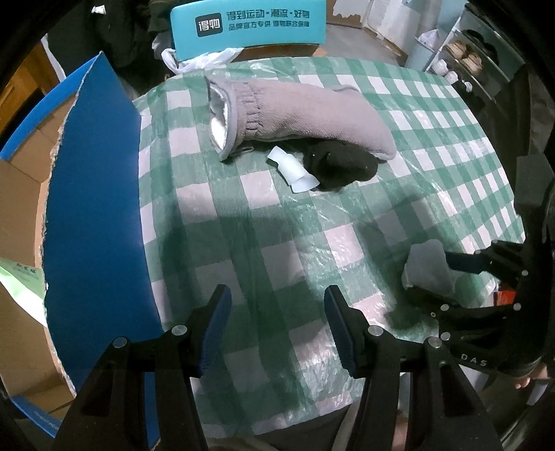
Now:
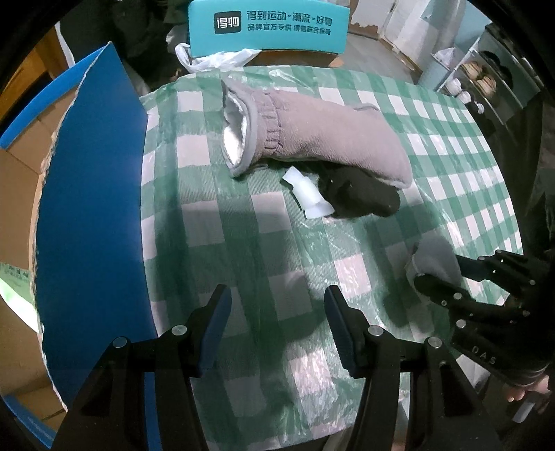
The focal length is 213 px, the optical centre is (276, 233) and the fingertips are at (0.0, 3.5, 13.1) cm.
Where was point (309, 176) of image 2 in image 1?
[293, 154]
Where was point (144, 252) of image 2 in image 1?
[143, 237]
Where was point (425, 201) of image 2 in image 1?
[412, 172]
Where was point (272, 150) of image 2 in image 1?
[254, 131]
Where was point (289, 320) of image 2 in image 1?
[284, 290]
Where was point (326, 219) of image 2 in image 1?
[313, 192]
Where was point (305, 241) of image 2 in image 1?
[294, 213]
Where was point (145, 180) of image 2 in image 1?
[142, 172]
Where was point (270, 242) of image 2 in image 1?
[260, 216]
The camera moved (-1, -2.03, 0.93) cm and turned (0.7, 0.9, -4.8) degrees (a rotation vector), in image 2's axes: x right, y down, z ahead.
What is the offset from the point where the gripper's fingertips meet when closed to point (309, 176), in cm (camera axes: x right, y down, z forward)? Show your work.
Same point in image 1: (293, 154)
Lens distortion: too large to triangulate
Depth by eye ≈ 19.3 cm
Right of the camera ≈ 3.1 cm
Down from the camera ≈ -5.4 cm
Offset = (right, down, depth) - fingertips = (3.1, -5.4, 19.3) - (0.0, 3.5, 13.1) = (3.1, -8.9, 6.2) cm
Between the fingers? no
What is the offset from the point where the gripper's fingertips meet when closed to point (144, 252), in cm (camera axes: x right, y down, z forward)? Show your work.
Same point in image 1: (143, 237)
Lens distortion: too large to triangulate
Depth by eye ≈ 15.1 cm
Right of the camera ≈ -10.9 cm
Down from the camera ≈ 1.5 cm
Offset = (right, down, depth) - fingertips = (-10.9, 1.5, 15.1) - (0.0, 3.5, 13.1) = (-10.9, -2.0, 2.0) cm
Between the fingers? no
